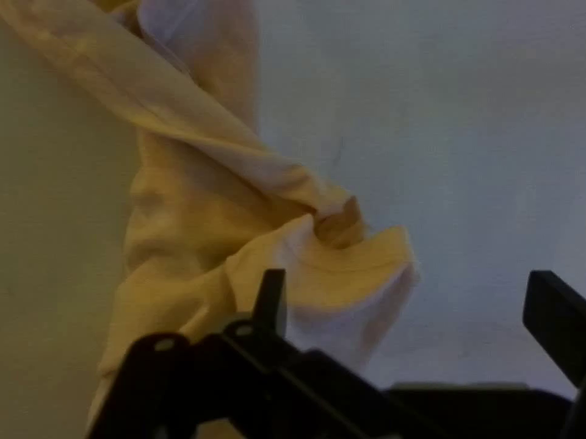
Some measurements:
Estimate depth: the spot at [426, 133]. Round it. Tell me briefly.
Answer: The scene depth at the spot at [426, 133] is 0.25 metres.
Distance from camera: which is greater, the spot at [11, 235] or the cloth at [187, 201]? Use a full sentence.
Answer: Between the spot at [11, 235] and the cloth at [187, 201], the more distant from the lens is the spot at [11, 235].
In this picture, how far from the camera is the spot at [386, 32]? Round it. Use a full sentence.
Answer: In this image, the depth of the spot at [386, 32] is roughly 0.23 metres.
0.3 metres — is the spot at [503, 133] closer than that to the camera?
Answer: Yes.
